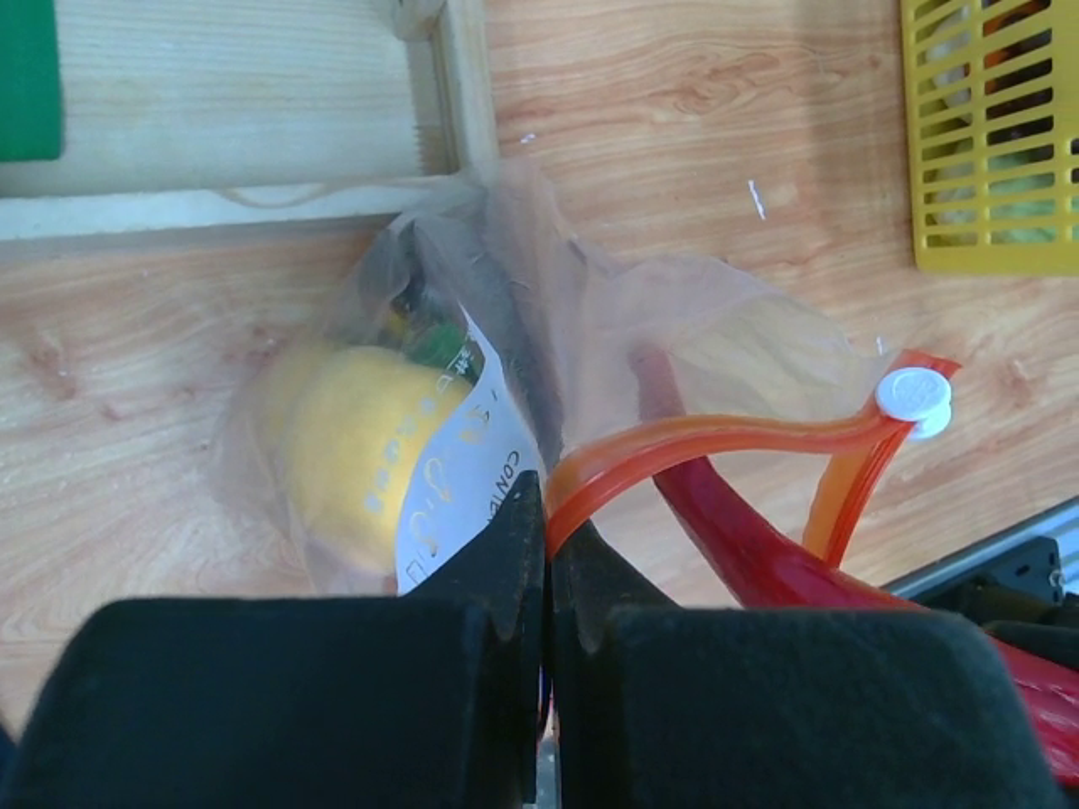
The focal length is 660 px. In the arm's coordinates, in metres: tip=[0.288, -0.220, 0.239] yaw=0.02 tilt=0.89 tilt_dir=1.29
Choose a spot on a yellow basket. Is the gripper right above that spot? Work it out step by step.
Yellow basket: pixel (990, 66)
Spot straight below the gripper: (413, 425)
Offset right in the picture ≈ 0.324 m
Offset up in the picture ≈ 0.219 m
Picture right, in the arm's axes = (cos(yaw), sin(yaw)) = (cos(0.02), sin(0.02)) = (1.000, 0.020)
Picture up, in the arm's axes = (-sin(yaw), cos(yaw)) = (-0.020, 1.000)
Move = offset right × picture right + offset up × picture up = 0.324 × (1.000, 0.020) + 0.219 × (-0.020, 1.000) = (0.320, 0.225) m
Goal = tip + move = (0.288, -0.220) + (0.320, 0.225) = (0.608, 0.005) m
Distance to move = √(0.320² + 0.225²) = 0.391 m
Lined up (within 0.02 m)? 0.391 ≥ 0.02, so no
